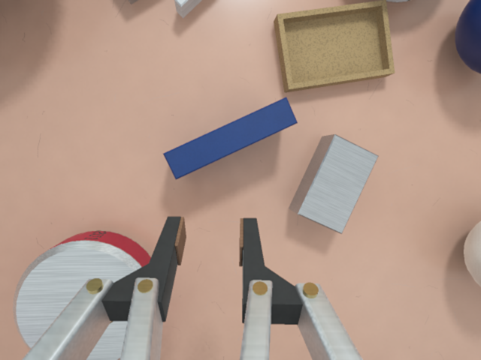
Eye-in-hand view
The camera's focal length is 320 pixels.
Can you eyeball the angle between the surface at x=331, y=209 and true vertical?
90°.

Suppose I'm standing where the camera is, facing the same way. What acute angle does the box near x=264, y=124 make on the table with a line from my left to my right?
25°.

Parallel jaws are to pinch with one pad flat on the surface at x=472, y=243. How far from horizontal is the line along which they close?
16°.

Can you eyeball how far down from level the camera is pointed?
83°.

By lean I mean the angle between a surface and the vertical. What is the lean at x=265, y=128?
90°.

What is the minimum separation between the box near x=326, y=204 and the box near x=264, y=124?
3.0 cm.

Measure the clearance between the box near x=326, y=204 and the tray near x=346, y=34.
3.6 cm.

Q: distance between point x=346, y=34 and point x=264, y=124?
10.4 cm.

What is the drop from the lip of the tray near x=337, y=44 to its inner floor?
0.9 cm.

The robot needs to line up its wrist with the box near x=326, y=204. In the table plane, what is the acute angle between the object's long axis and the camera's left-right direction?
65°.

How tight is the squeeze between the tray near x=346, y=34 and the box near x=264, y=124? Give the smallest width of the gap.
1.4 cm.

